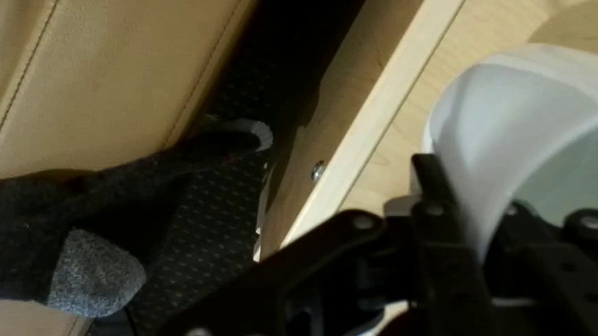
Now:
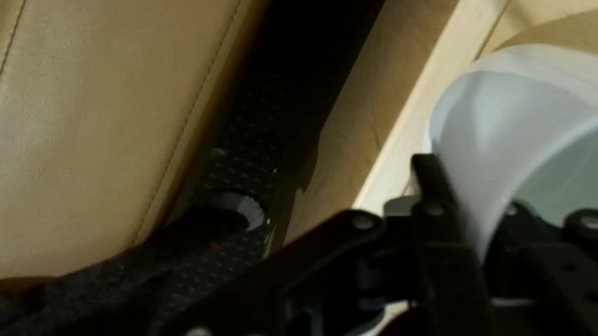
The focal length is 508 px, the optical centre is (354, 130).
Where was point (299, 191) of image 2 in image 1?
[301, 127]
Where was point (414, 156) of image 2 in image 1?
on the gripper
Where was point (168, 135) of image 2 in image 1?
[201, 53]
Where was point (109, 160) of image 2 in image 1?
[149, 71]
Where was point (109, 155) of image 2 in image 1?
[149, 67]
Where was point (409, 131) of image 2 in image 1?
[407, 54]
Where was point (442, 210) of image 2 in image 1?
on the gripper
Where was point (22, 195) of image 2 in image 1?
[72, 96]
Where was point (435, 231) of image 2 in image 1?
on the gripper
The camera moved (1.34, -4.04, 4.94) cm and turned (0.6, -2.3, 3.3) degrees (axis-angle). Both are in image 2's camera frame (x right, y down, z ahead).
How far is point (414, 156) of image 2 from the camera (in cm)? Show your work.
In image 1: it moves with the camera, so can't triangulate
Estimated depth ≈ 16.6 cm
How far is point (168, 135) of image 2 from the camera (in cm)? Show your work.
In image 1: (201, 53)
Lens distortion: small
With the camera's turn undone = (201, 53) rotated by (-0.6, 2.3, -3.3) degrees = (219, 68)
Parallax in y = 68 - 135 = -67 px
Pixels from centre = 68 - 130 = -62 px
Depth = (focal length × move down - pixels from centre × move ahead) / parallax = (508 × (-4.04) - (-62) × 4.94) / (-67) = (-2052.32 - (-306.28)) / (-67) = -1746.04 / (-67) = 26.1 cm
